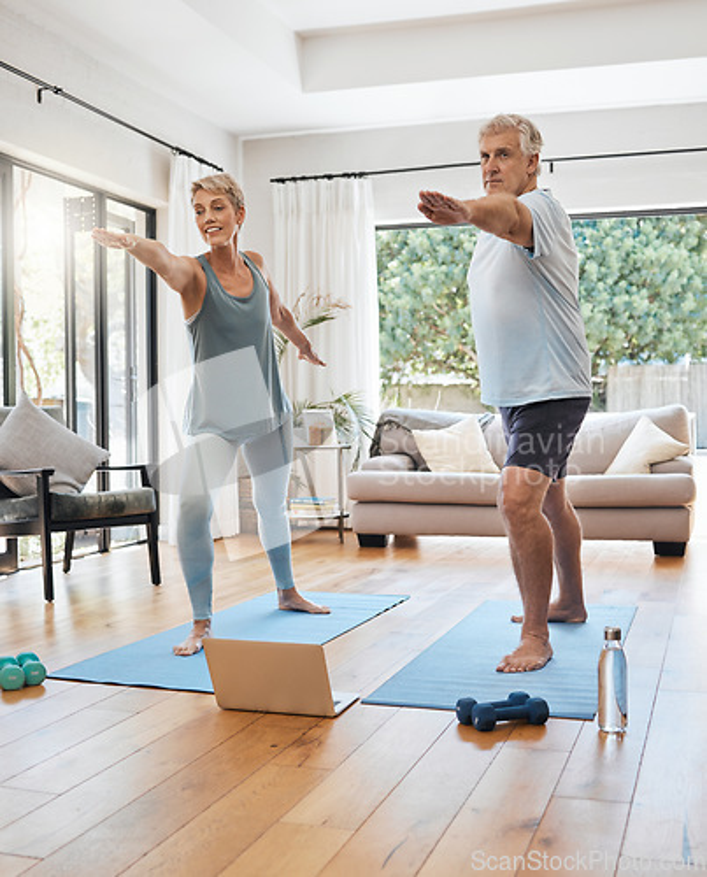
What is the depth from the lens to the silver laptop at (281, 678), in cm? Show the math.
Edge pixels: (212, 686), (358, 695)
Actual size across the line of sight ≈ 33.8 cm
Size in the image = √((358 − 212)² + (695 − 686)²) = 146 px
Focal length ≈ 1000 px
Depth = focal length × actual size ÷ size in the image = 1000 × 33.8 ÷ 146 = 231.5 cm
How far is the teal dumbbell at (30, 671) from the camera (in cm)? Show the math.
Edge pixels: (27, 652), (38, 685)
Actual size across the line of sight ≈ 9.2 cm
Size in the image = √((38 − 27)² + (685 − 652)²) = 35 px
Depth = focal length × actual size ÷ size in the image = 1000 × 9.2 ÷ 35 = 262.9 cm
